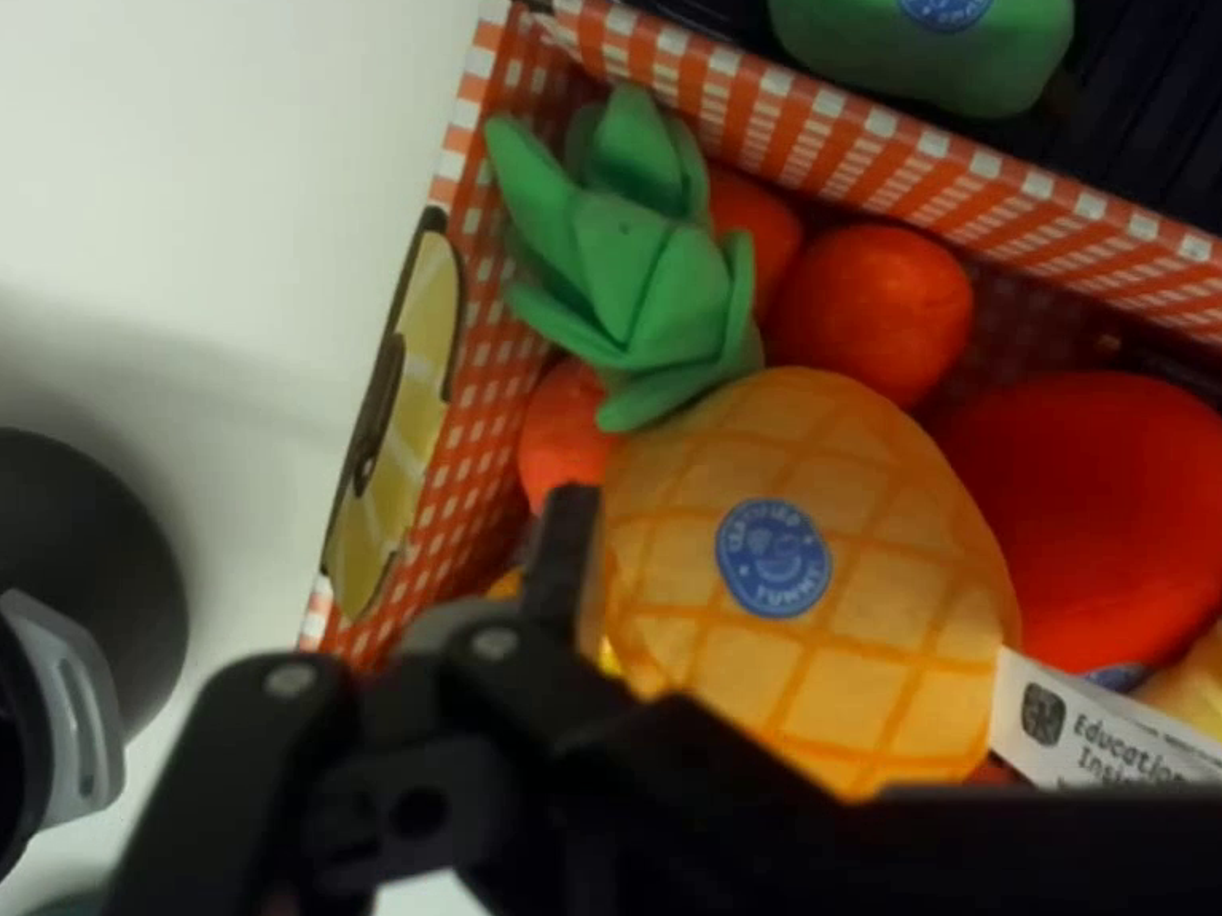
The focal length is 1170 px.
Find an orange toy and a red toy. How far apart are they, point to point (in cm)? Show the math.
Orange toy: pixel (818, 580), depth ≈ 21.2 cm
Red toy: pixel (1096, 516), depth ≈ 26.0 cm
Difference across the image ≈ 6.8 cm
Depth difference = 26.0 − 21.2 = 4.8 cm
Straight-line distance = √(difference across the image² + depth difference²) = √(6.8² + 4.8²) = 8.3 cm
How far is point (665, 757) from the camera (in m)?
0.091
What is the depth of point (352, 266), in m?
0.337
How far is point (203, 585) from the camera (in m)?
0.372
